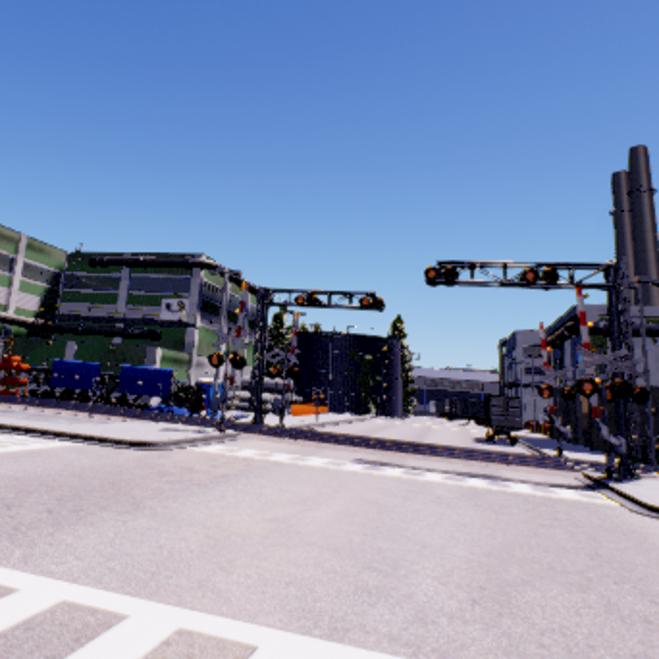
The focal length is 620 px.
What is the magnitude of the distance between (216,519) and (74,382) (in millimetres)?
35558

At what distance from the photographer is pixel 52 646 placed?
19.2 feet

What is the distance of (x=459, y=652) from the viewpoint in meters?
7.33

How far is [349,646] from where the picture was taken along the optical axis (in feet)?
23.0

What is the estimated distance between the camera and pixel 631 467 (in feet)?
93.2

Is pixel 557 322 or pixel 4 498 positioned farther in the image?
pixel 557 322

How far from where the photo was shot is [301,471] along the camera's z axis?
69.8 feet

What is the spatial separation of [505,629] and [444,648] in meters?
1.25

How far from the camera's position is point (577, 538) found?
1495cm

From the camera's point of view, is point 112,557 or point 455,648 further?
point 112,557

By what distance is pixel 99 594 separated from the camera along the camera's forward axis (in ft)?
24.1

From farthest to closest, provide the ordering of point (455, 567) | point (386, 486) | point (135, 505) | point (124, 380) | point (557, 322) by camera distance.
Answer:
1. point (557, 322)
2. point (124, 380)
3. point (386, 486)
4. point (135, 505)
5. point (455, 567)

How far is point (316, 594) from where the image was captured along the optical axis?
8.55 m

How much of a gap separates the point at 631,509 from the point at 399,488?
6.52 m

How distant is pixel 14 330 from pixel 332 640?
57929 mm

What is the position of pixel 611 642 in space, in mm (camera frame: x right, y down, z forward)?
(3055, 3425, 8380)

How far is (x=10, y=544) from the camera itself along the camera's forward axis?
877cm

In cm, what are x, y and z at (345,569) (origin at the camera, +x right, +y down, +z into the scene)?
(11, 341, 994)

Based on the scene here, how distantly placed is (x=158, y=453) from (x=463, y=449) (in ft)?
61.5

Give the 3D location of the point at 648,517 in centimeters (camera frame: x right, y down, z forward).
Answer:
(836, 483, 1966)

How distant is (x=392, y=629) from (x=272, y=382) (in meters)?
64.4

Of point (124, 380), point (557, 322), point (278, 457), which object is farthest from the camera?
point (557, 322)
